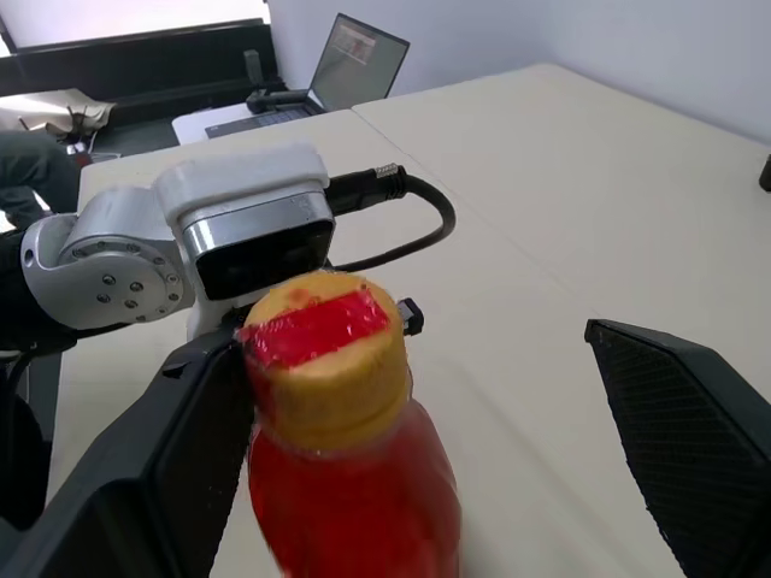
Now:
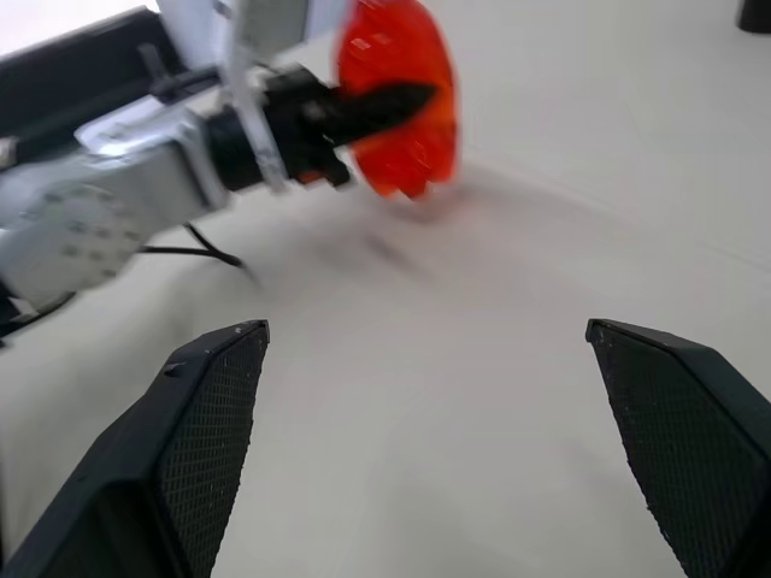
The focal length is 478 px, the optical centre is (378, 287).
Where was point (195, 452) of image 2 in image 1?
on the gripper
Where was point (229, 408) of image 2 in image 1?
on the gripper
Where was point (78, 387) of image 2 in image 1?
[124, 341]
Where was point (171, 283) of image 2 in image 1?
hidden
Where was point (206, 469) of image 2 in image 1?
on the gripper
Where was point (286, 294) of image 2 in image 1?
hidden
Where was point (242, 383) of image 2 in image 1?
on the gripper
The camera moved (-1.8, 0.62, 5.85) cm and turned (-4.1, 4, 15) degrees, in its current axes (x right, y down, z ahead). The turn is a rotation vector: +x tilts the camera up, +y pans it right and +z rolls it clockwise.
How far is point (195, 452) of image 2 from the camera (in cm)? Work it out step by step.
In image 1: it moves with the camera, so can't triangulate
Depth ≈ 6.6 cm
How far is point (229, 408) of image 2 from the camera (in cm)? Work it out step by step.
In image 1: it moves with the camera, so can't triangulate
Depth ≈ 8.0 cm
